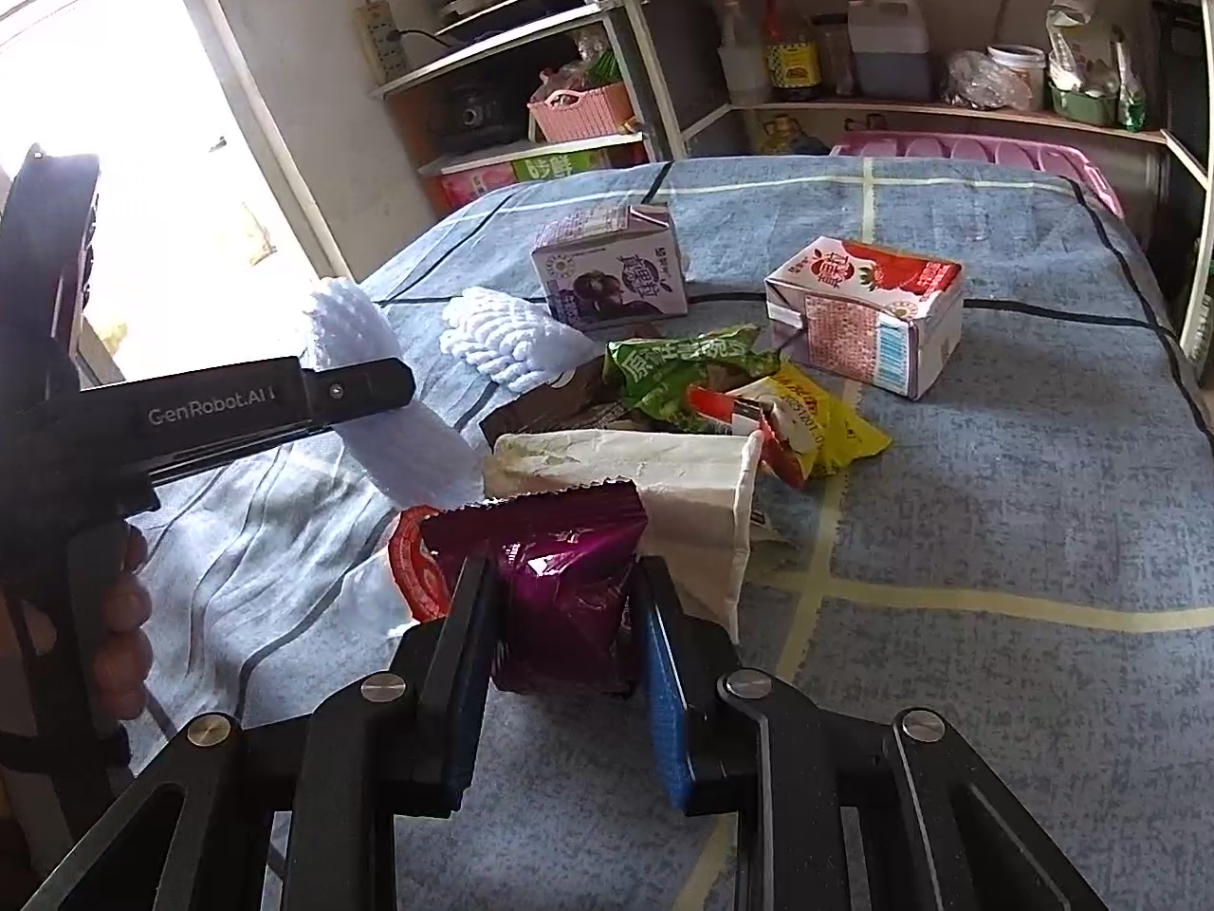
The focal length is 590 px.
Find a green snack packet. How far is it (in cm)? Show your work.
Position in the image: (676, 372)
Endpoints: (619, 391), (776, 371)
Span in pixels = sqrt((776 - 619)^2 + (391 - 371)^2) = 158 px
True span: about 6.0 cm
Distance = focal length * true span / span in pixels = 590 * 6.0 / 158 = 22.4 cm
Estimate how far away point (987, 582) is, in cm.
13.1
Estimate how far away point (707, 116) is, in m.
1.059
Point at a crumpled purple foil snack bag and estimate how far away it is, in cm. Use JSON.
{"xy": [562, 580], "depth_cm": 11.2}
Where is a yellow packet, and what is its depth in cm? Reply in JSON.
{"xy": [828, 427], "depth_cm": 17.9}
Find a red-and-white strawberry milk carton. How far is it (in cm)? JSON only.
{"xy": [866, 325], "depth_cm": 19.3}
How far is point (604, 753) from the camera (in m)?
0.139
